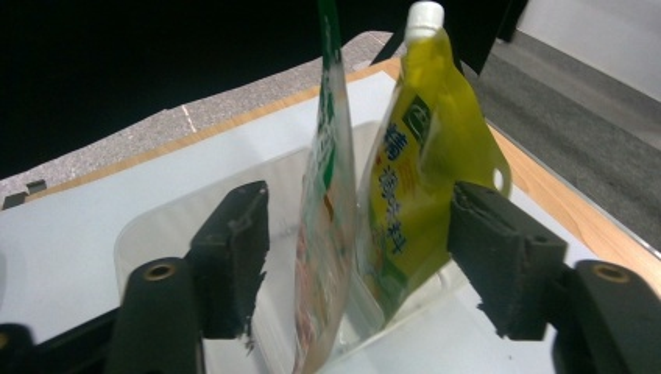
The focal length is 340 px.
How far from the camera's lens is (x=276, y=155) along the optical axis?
0.402 metres

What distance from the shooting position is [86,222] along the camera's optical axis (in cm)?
35.4

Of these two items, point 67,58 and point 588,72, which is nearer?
point 67,58

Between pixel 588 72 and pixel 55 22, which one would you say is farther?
pixel 588 72

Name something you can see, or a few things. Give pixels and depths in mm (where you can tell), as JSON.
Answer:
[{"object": "yellow pouch", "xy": [409, 179], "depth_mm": 194}, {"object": "green pouch", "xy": [323, 226]}]

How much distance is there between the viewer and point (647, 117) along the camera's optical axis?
1.262 meters

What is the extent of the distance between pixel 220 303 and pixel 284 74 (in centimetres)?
161.7

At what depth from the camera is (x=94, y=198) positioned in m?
0.372

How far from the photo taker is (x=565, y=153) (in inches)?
47.42

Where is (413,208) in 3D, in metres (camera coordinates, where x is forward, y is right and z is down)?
(0.179, 0.045, 0.011)

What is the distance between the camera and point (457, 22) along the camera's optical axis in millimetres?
1224

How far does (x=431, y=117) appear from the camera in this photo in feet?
0.564

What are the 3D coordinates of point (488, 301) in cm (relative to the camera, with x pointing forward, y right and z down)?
(8.3, 4.0, 2.8)

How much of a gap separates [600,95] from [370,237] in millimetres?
1618

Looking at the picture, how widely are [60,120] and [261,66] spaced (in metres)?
0.694

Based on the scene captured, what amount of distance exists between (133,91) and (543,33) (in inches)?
65.95

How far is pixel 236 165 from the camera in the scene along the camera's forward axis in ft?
1.295

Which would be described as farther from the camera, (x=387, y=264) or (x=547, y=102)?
(x=547, y=102)
